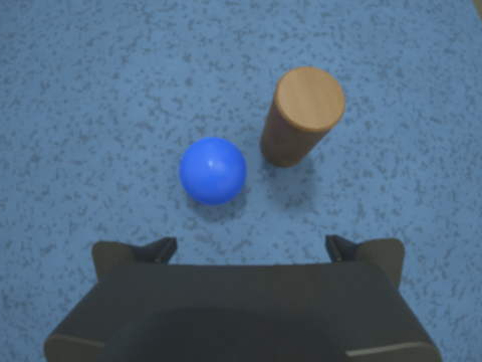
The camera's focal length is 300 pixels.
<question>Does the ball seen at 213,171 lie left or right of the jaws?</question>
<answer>left</answer>
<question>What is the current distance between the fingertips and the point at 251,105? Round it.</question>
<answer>about 0.10 m</answer>
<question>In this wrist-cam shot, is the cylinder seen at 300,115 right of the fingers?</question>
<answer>yes</answer>
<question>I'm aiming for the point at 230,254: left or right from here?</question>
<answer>left</answer>
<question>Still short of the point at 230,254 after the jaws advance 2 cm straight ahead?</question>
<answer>yes</answer>
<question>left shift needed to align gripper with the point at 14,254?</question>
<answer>yes</answer>
